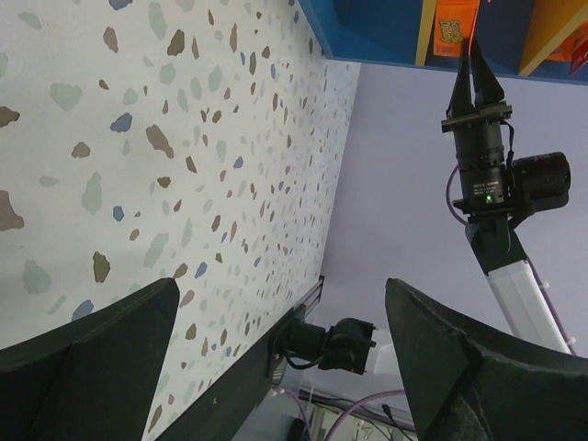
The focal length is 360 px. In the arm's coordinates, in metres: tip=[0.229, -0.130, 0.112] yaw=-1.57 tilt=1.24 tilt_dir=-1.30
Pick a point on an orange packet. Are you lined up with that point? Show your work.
Orange packet: pixel (447, 31)
Going straight down, the gripper lands at: (80, 232)
Error right in the image ≈ 0.388 m
Error up in the image ≈ 0.064 m
Image right, in the arm's axes = (cos(yaw), sin(yaw)) = (cos(-1.57), sin(-1.57)) = (0.001, -1.000)
Image up, in the arm's axes = (-sin(yaw), cos(yaw)) = (1.000, 0.001)
Move = error right × image right + error up × image up = 0.388 × (0.001, -1.000) + 0.064 × (1.000, 0.001) = (0.064, -0.388) m
Goal = tip + move = (0.229, -0.130) + (0.064, -0.388) = (0.293, -0.518) m
Length of the move = √(0.064² + (-0.388)²) = 0.393 m
Lined up (within 0.02 m)? 0.393 ≥ 0.02, so no
